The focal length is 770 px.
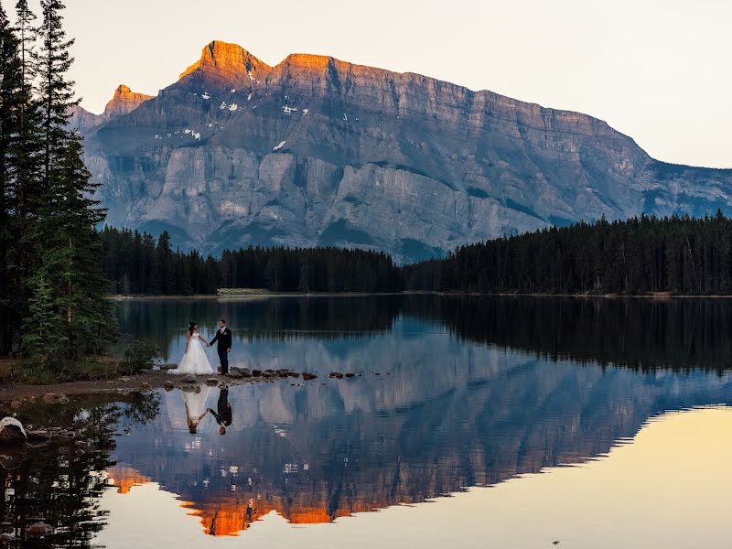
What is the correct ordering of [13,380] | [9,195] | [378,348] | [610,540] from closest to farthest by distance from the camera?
[610,540] → [13,380] → [9,195] → [378,348]

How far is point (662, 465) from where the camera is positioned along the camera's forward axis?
26487 millimetres

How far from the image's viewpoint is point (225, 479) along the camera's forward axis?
23.5 meters

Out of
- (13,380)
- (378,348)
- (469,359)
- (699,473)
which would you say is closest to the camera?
(699,473)

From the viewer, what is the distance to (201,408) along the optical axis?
119ft

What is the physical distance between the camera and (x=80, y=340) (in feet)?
151

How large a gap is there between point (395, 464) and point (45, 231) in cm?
2841

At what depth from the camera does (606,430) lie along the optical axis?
108 feet

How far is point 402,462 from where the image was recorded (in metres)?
26.2

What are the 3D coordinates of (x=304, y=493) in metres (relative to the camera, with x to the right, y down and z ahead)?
(-1.79, 6.36, 22.22)

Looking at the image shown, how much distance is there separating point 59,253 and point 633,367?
39346mm

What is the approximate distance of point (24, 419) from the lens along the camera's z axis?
30.9 metres

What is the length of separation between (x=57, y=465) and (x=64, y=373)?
20094mm

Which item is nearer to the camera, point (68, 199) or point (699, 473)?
point (699, 473)

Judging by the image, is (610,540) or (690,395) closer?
(610,540)

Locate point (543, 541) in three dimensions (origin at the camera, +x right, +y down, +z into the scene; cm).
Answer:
(424, 636, 1835)

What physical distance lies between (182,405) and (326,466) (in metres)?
13.2

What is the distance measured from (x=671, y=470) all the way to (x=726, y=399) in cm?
1760

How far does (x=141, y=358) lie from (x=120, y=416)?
1579cm

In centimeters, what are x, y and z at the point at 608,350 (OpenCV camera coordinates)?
(2096, 662, 6680)

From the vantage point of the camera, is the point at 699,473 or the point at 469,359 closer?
the point at 699,473

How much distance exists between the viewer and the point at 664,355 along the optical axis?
6263 centimetres

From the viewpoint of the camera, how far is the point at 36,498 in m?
19.9
